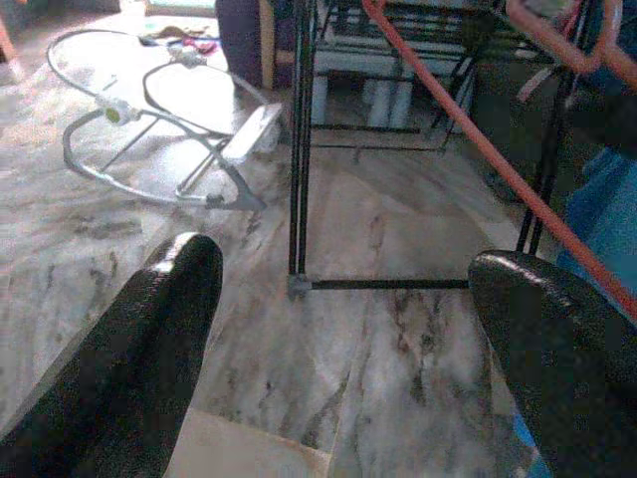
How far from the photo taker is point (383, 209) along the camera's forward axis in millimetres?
1224

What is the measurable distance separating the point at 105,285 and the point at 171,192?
35.4 centimetres

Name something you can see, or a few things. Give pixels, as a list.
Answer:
- red hanger (497, 159)

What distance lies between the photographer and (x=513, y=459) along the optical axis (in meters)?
0.753

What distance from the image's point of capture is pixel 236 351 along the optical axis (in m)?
0.845

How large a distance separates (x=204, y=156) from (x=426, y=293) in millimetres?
815

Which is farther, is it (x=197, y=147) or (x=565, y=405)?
(x=197, y=147)

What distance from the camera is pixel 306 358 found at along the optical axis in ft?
2.788

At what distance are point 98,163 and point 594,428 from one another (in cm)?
140.8

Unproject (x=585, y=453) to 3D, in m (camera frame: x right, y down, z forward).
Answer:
(0.042, 0.035, 0.065)

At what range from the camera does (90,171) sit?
3.704 feet

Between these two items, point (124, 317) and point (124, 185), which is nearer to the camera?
point (124, 317)

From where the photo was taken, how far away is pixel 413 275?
1.047m

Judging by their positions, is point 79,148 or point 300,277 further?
point 79,148

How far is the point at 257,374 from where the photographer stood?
813mm

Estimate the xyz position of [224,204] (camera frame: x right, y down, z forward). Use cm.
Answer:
(-26.9, -9.1, 110.4)

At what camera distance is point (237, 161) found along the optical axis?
1026mm

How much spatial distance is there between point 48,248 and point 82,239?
0.075m
